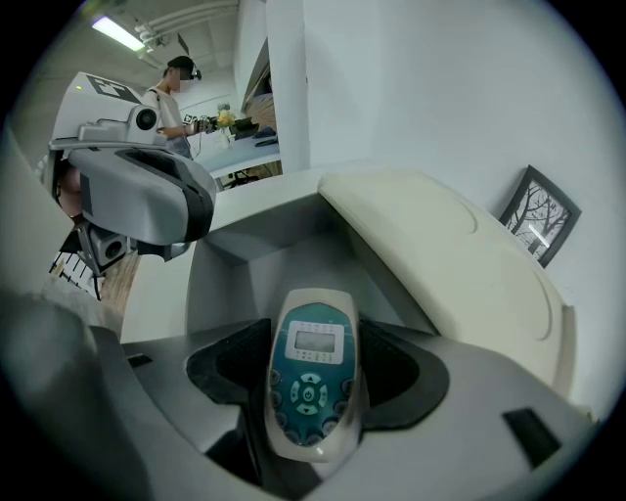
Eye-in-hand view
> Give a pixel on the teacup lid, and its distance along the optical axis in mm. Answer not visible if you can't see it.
not visible
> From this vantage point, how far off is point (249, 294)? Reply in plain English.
The depth of point (249, 294) is 137 millimetres.
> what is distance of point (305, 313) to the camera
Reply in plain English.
Along the camera's viewing axis, point (305, 313) is 89 millimetres out.
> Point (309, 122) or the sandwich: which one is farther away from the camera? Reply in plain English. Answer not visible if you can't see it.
not visible
